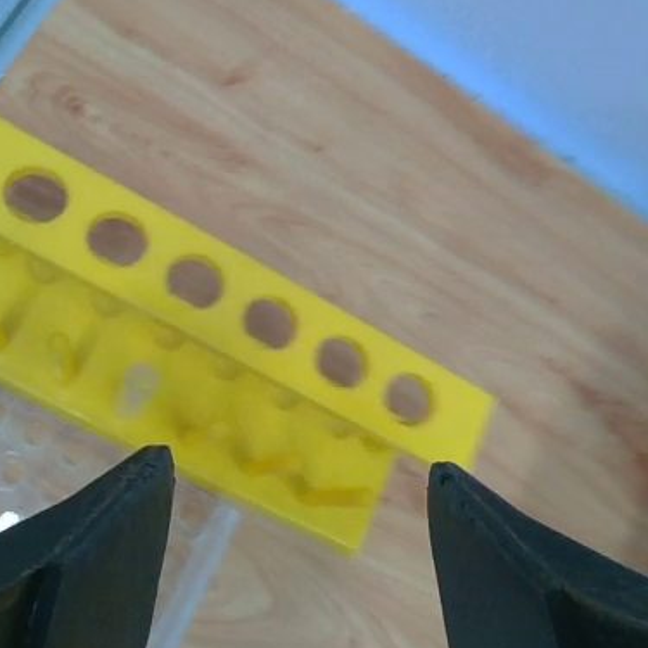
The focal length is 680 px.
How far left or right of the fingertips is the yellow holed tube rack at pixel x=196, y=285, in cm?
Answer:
4.2 cm to the left or so.
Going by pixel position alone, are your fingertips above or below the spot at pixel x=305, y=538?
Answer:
In the photo, the fingertips are above the spot at pixel x=305, y=538.
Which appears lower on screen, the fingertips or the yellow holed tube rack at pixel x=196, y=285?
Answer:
The fingertips are lower in the picture.
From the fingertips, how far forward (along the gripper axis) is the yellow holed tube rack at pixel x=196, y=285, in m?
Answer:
Roughly 0.112 m ahead of the tips.
